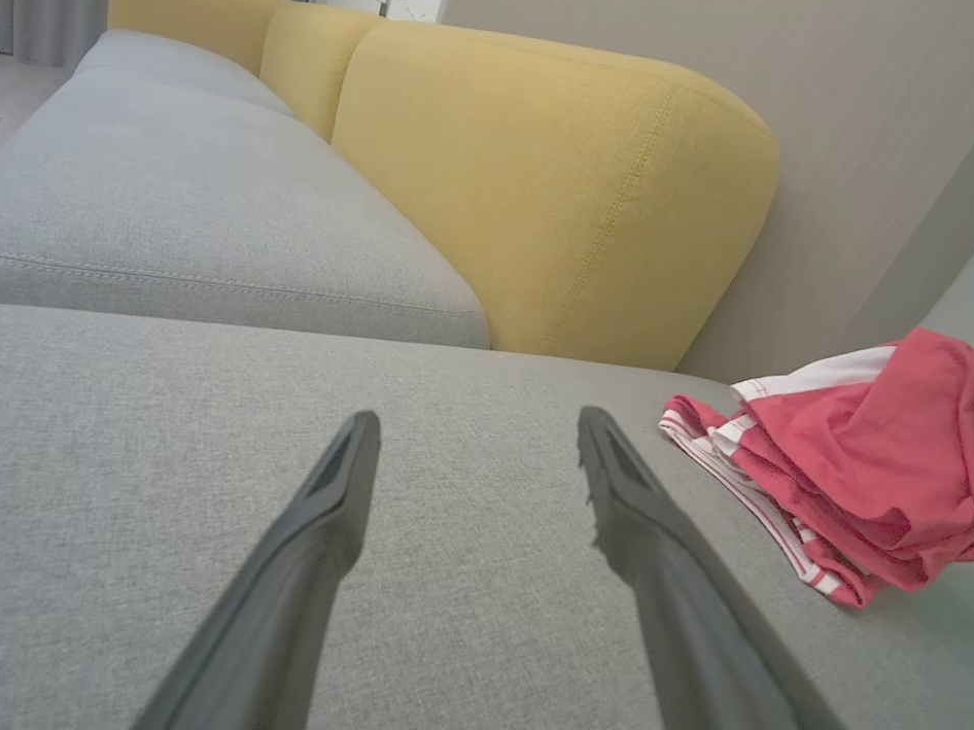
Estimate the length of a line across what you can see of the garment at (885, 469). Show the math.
Real size ≈ 15.9 cm
Endpoints: (852, 352), (919, 588)
Size in pixels = √((919 - 852)² + (588 - 352)²) = 245 px
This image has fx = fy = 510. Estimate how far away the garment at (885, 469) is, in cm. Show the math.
Depth = focal length × real size / size in pixels = 510 × 15.9 / 245 = 33.1 cm
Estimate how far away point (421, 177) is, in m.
0.916
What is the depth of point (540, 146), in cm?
65.9
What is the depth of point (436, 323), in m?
0.596
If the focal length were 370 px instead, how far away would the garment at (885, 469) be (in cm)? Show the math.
Depth = focal length × real size / size in pixels = 370 × 15.9 / 245 = 24.0 cm
